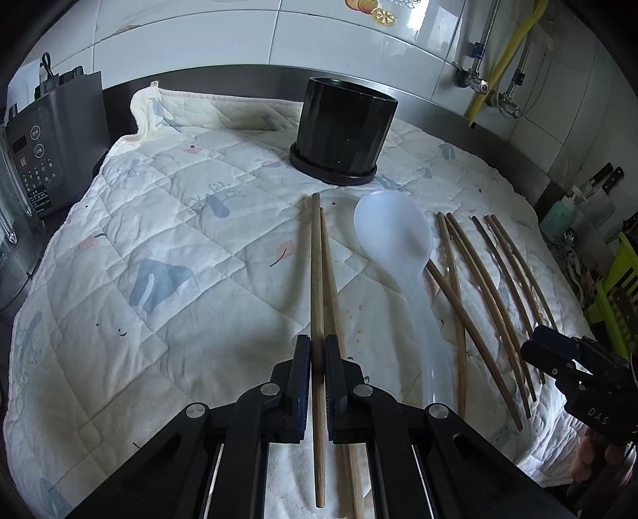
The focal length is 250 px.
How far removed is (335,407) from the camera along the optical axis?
0.07m

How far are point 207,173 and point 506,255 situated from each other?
386mm

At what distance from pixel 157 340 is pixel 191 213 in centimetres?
11.8

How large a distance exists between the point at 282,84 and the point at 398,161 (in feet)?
0.76

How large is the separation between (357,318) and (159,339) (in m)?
0.13

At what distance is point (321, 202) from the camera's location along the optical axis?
0.23 meters

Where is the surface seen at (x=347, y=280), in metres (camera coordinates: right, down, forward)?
(0.020, 0.002, 0.180)

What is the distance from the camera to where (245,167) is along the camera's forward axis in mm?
252

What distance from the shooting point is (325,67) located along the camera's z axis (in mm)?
307

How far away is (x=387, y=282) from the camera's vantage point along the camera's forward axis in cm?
18.6

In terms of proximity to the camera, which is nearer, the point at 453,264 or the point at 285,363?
the point at 285,363

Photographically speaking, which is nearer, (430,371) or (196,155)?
(430,371)

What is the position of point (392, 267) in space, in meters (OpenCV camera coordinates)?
(0.059, -0.009, 0.192)

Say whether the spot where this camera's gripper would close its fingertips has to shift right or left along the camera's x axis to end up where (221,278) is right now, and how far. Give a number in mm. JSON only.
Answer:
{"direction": "left", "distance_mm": 67}

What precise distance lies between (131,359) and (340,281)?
0.15m

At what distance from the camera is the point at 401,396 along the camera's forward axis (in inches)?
5.18

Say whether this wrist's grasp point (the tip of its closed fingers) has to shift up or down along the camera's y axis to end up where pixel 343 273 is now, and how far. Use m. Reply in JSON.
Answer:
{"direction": "up", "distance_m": 0.038}

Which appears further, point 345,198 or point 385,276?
point 345,198

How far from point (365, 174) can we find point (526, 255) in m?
0.28

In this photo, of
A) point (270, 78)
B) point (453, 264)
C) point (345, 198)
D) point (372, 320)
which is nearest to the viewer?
point (372, 320)

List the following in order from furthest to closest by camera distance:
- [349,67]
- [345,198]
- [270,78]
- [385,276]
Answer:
[349,67]
[270,78]
[345,198]
[385,276]

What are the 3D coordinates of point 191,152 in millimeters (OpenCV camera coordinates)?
(-168, -164, 259)

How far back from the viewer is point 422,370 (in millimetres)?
145

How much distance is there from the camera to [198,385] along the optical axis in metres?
0.11

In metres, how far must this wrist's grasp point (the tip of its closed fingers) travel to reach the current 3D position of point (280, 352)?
0.03

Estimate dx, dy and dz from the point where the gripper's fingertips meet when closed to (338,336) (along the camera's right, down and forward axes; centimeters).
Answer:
(1.2, 0.1, 1.6)

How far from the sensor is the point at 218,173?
0.778ft
